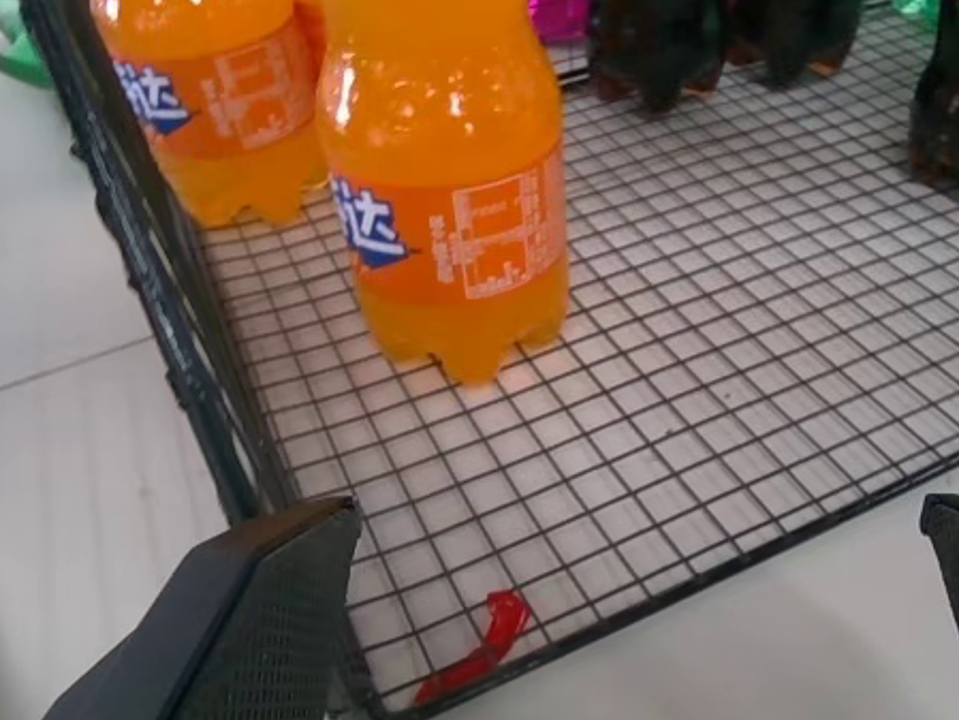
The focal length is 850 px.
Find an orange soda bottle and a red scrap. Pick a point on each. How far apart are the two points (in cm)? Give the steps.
Orange soda bottle: pixel (449, 161), depth ≈ 19.4 cm
Red scrap: pixel (502, 631), depth ≈ 18.8 cm
Difference in the image plane ≈ 10.8 cm
Depth difference = 19.4 - 18.8 = 0.6 cm
Straight-line distance = √(difference in the image plane² + depth difference²) = √(10.8² + 0.6²) = 10.8 cm
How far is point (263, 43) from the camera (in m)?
0.27
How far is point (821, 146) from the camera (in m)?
0.33
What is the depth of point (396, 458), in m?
0.23
